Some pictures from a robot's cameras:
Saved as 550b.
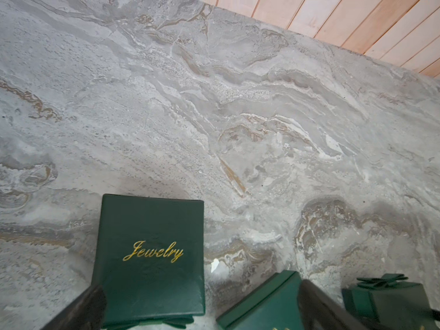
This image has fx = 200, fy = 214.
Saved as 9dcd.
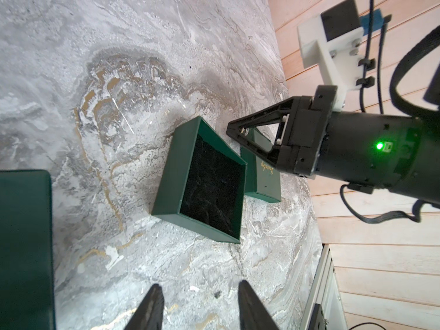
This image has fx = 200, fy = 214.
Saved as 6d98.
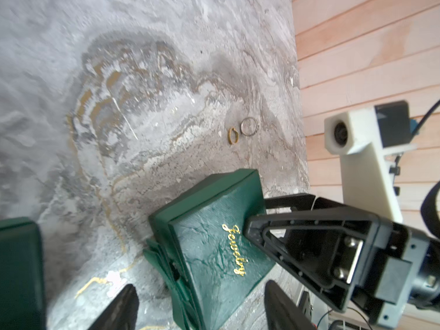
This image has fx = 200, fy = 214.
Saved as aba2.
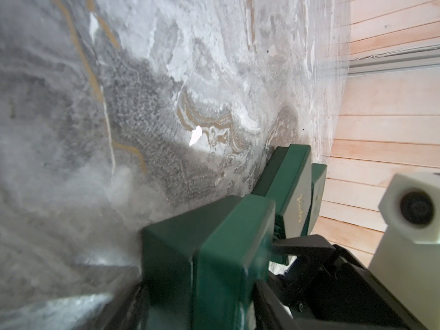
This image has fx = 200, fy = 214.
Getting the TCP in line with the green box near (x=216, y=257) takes 0.6 cm to the right and 2.9 cm up.
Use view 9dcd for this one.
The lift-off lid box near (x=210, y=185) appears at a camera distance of 18.6 cm.
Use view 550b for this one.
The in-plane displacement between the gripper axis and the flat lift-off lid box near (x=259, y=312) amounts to 4.8 cm to the right and 7.5 cm down.
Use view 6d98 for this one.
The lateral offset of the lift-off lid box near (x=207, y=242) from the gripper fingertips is 0.4 cm to the right.
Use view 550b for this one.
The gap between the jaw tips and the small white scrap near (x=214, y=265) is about 10.7 cm.
